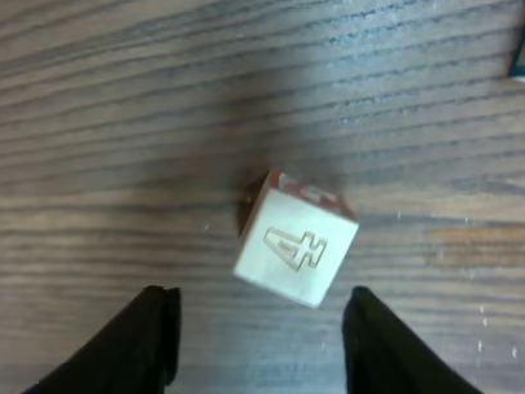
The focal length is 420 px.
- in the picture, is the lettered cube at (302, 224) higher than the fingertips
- Yes.
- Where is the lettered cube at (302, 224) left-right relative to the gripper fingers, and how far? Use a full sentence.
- To be in line with the lettered cube at (302, 224), the fingertips should slide 1.7 cm right.
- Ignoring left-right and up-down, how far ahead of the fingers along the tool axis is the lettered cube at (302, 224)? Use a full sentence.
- The axial distance from the jaws to the lettered cube at (302, 224) is 3.3 cm.
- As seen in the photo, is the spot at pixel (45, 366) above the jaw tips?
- No.
